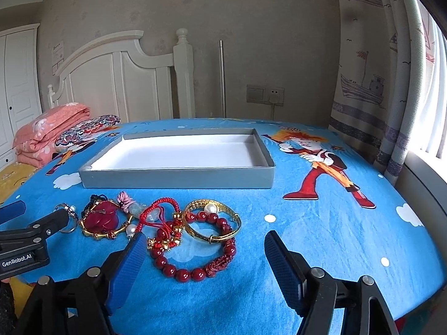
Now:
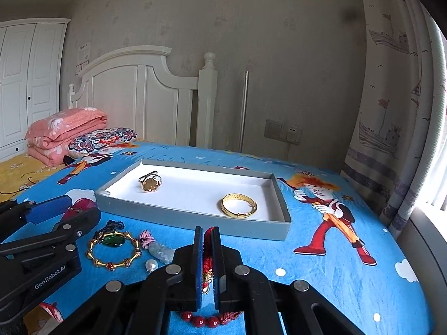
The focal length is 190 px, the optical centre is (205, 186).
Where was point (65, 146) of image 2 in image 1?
[52, 145]
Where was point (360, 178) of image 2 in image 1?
[349, 130]
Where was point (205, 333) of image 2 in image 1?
[192, 288]
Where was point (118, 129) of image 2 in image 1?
[101, 117]
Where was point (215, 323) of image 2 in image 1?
[201, 275]
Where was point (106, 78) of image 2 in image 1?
[83, 72]
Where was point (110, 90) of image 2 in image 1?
[88, 83]
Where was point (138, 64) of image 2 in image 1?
[112, 52]
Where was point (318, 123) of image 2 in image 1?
[300, 82]
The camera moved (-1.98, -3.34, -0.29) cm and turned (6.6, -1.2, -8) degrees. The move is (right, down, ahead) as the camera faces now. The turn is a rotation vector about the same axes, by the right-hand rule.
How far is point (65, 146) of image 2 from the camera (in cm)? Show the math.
Same point in image 1: (52, 145)
Lens distortion: too large to triangulate
Depth ≈ 90.4 cm
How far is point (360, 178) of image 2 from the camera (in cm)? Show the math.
Same point in image 1: (349, 130)
Lens distortion: too large to triangulate
Depth ≈ 44.1 cm
